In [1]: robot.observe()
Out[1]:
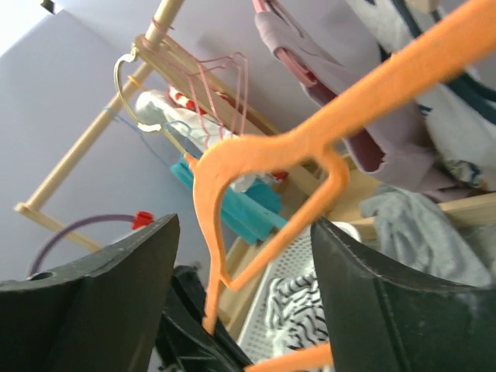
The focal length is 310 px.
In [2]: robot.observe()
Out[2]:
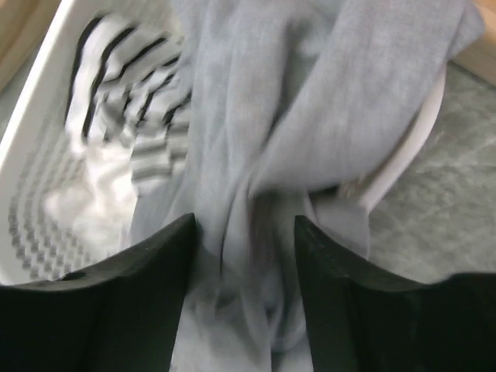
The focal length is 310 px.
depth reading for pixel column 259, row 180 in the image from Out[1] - 0.70 m
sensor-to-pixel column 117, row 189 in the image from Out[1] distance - 0.88 m
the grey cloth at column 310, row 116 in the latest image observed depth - 0.12 m
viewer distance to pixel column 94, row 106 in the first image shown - 0.90 m
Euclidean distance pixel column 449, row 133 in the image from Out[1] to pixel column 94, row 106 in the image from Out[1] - 0.90 m
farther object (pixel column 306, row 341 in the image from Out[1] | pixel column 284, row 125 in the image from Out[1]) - pixel column 284, row 125 in the image from Out[1]
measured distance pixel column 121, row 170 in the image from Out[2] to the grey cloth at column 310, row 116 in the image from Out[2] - 0.21 m
